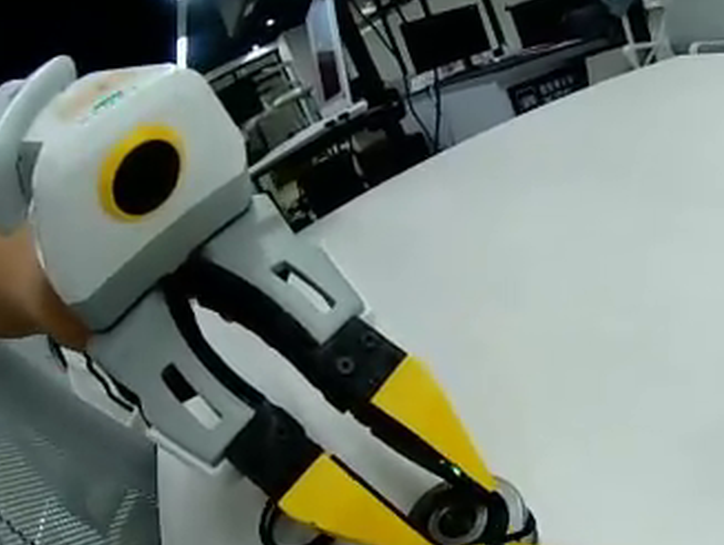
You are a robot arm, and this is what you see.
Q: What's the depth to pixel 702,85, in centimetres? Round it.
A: 53cm
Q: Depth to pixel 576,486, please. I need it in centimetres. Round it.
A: 13cm
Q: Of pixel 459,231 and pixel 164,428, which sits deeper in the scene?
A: Pixel 459,231
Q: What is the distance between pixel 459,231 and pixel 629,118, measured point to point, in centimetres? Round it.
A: 31cm
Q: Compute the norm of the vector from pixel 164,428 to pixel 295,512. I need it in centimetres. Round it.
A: 5cm
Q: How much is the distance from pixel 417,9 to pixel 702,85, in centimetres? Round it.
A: 434cm
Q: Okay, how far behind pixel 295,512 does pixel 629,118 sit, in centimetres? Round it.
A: 37cm
